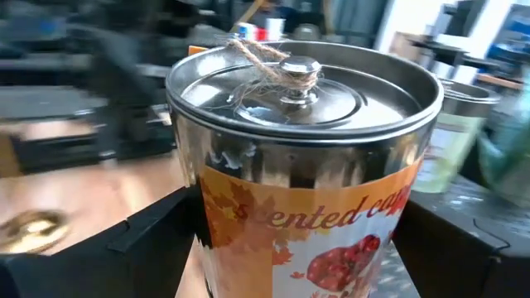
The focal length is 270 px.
### Q: how far are the fingertips from the orange label at <310, 201>, in centimeters? Round it. Number only.
5

